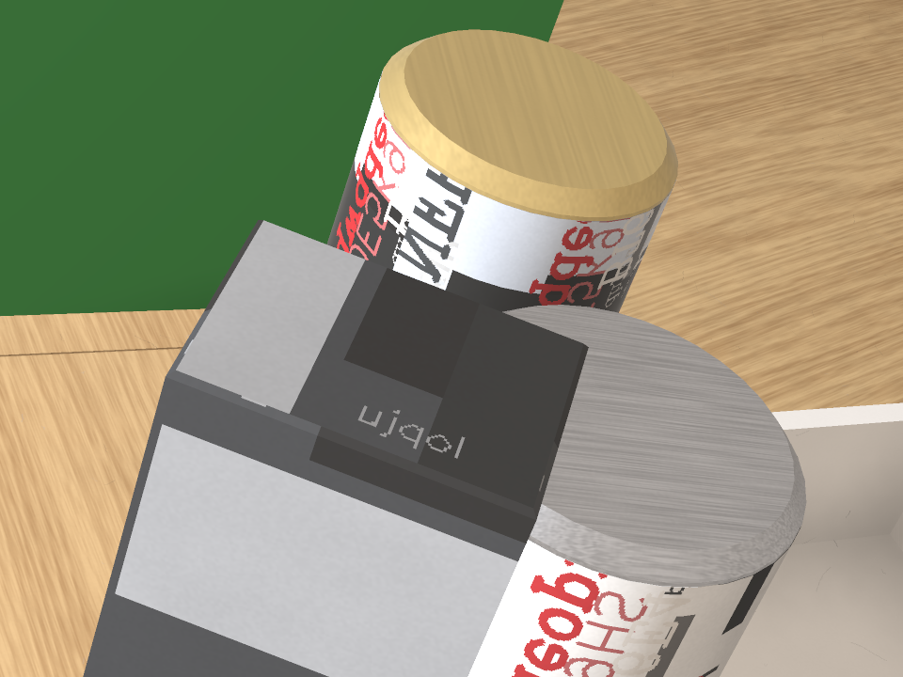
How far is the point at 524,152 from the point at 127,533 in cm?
19.0

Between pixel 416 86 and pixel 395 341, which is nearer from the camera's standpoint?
pixel 395 341

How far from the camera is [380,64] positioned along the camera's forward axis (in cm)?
94.8

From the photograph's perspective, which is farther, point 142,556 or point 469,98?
point 469,98

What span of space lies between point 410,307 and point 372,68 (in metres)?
0.703

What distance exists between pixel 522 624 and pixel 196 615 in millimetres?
121

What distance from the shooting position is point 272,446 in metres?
0.234

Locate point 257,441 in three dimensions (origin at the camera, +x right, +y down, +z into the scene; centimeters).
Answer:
(-2.2, 1.2, 23.4)

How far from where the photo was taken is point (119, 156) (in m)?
0.870

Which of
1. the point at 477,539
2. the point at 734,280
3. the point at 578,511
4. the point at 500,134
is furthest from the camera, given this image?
the point at 734,280

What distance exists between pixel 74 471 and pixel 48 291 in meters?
0.420

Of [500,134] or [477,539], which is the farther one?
[500,134]

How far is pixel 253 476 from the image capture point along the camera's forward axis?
237 millimetres

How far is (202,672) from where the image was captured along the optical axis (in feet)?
0.841

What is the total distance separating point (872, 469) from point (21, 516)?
0.306 meters

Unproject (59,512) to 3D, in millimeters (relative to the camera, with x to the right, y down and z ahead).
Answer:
(-90, 40, 475)

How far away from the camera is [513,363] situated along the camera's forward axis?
251mm

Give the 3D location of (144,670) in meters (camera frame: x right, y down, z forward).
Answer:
(-0.038, 0.042, 0.259)

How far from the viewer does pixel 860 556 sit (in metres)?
0.685

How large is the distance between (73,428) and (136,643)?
24.8cm

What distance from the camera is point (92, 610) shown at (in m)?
0.455

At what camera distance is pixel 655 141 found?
1.435 ft

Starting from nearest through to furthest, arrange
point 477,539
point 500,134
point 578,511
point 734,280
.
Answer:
point 477,539, point 578,511, point 500,134, point 734,280
